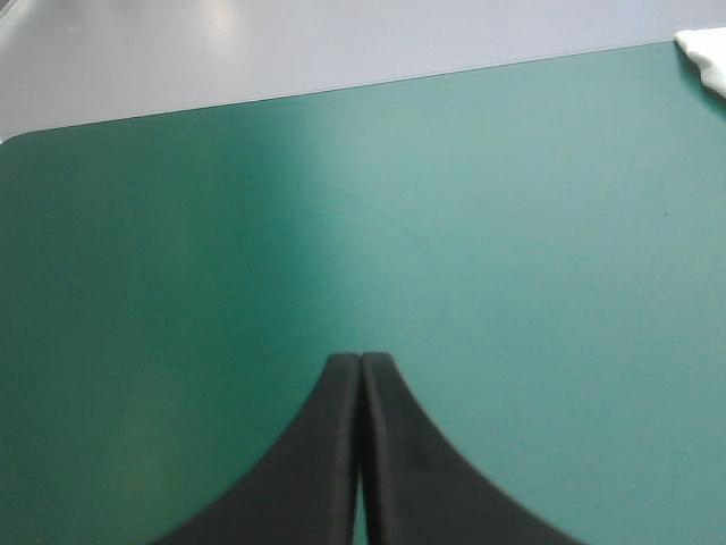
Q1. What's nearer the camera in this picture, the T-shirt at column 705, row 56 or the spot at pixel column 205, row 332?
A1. The spot at pixel column 205, row 332.

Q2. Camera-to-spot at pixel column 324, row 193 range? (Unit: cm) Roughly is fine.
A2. ~49 centimetres.

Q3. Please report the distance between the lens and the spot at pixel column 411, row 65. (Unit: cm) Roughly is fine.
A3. ~66 centimetres.

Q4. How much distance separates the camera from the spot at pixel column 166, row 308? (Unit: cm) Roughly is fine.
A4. ~41 centimetres.

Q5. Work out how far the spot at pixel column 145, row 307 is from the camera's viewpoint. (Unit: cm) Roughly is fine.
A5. ~41 centimetres.

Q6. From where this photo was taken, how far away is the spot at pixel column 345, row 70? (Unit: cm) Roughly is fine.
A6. ~66 centimetres.

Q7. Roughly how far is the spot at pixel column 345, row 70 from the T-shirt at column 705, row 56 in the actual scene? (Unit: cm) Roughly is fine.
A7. ~38 centimetres.

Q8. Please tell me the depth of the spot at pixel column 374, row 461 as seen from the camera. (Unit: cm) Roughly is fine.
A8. ~8 centimetres.

